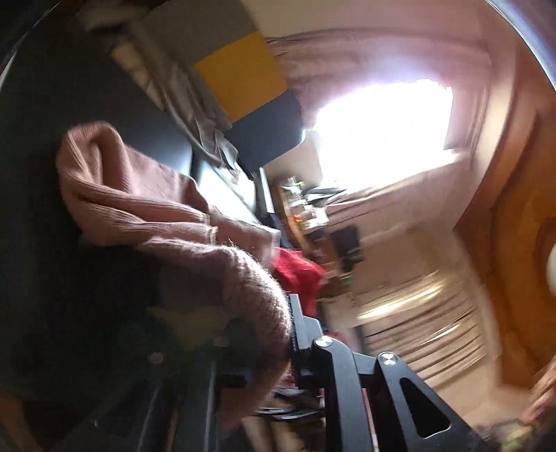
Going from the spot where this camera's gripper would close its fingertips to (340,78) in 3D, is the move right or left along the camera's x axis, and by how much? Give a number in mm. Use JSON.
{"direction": "right", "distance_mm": 364}

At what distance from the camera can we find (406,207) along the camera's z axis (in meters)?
2.368

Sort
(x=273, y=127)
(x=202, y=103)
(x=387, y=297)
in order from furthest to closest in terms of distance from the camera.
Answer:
(x=387, y=297) > (x=273, y=127) > (x=202, y=103)

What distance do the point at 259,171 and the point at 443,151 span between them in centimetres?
203.8

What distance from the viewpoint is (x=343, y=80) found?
896mm

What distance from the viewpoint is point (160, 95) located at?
20.37 inches

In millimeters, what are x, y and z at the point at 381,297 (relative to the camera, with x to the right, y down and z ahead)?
(1664, 890, 2957)

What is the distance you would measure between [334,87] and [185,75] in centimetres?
78.9

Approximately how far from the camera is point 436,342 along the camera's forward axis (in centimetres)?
228.6

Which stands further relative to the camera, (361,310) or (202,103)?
(361,310)

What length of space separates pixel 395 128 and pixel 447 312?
285.5 centimetres

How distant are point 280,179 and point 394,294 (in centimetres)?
255.1

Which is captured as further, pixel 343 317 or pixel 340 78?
pixel 343 317

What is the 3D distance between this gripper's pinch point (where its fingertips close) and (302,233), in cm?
180.4

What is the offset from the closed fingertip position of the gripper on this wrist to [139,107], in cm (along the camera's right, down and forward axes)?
(-27.2, -30.1, 17.2)

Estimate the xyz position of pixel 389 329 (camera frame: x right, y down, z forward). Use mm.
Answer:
(1749, 1350, 2698)

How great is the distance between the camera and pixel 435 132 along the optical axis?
1.511 m

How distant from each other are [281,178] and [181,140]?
4.453 ft

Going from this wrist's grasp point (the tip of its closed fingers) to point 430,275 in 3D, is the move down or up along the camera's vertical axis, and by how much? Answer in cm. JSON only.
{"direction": "down", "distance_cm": 52.9}

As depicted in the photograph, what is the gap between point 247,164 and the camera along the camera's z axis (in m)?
1.171

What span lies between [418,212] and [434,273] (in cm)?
106.9

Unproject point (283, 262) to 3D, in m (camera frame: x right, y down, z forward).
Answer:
(0.029, 0.071, 0.694)

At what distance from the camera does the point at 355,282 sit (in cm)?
317.5

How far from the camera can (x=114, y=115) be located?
0.235 metres

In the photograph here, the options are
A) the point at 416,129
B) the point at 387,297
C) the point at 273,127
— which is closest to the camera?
the point at 273,127

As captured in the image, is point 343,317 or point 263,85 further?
point 343,317

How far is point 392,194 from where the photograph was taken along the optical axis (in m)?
1.912
